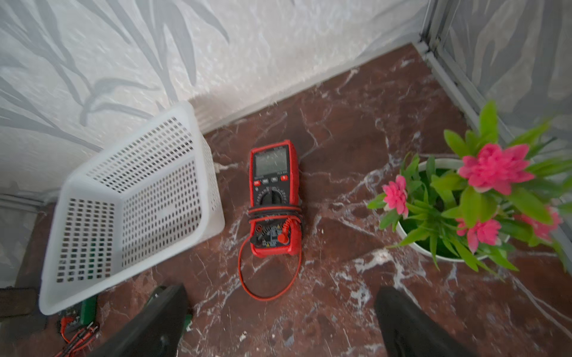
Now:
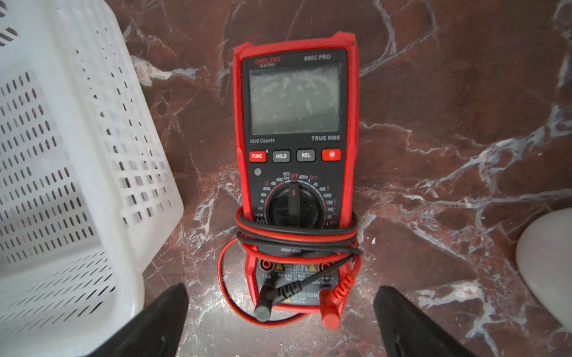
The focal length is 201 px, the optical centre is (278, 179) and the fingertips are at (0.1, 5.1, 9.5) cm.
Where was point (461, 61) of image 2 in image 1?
[344, 144]
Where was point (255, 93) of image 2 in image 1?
[257, 162]
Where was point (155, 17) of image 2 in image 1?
[225, 148]
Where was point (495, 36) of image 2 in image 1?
[355, 133]
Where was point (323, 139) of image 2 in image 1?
[281, 173]
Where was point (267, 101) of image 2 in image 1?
[261, 164]
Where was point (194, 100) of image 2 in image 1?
[236, 175]
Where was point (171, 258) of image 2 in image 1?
[213, 259]
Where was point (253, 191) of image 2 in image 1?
[254, 196]
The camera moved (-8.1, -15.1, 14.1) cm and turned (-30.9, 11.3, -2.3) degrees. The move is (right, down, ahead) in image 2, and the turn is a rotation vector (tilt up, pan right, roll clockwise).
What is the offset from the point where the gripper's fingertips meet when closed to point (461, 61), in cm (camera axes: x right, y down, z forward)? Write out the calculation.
Match in image 1: (344, 144)
Lens distortion: small
With the camera's turn undone = (344, 144) rotated by (30.9, -11.3, 2.3) degrees = (318, 15)
Parallax in x = 318 - 461 = -143 px
Pixels from centre = 318 - 278 = 40 px
Depth = (focal length * move right - pixels from centre * move ahead) / parallax = (201 * (-8.1) - 40 * 14.1) / (-143) = (-1628.1 - 564) / (-143) = -2192.1 / (-143) = 15.3 cm
Right of the camera ~ 13.9 cm
Down from the camera ~ -8.4 cm
From the fingertips = (right, down, depth) - fingertips = (13.9, -8.4, 15.3) - (0.1, 5.1, 9.5) = (13.8, -13.5, 5.8) cm
Would the fingertips close on that exact spot? no
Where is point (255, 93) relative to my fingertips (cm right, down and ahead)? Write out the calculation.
Match in image 1: (257, 162)
Lens distortion: small
With the camera's turn undone = (257, 162) rotated by (30.9, -11.3, 2.3) degrees = (208, 28)
Parallax in y = 28 - 93 = -65 px
Pixels from centre = 28 - 179 = -151 px
Depth = (focal length * move down - pixels from centre * move ahead) / parallax = (201 * (-15.1) - (-151) * 14.1) / (-65) = (-3035.1 - (-2129.1)) / (-65) = -906 / (-65) = 13.9 cm
Right of the camera ~ -1.6 cm
Down from the camera ~ -5.6 cm
From the fingertips = (right, down, depth) - fingertips = (-1.6, -5.6, 13.9) - (0.1, 5.1, 9.5) = (-1.7, -10.7, 4.4) cm
Would the fingertips close on that exact spot? no
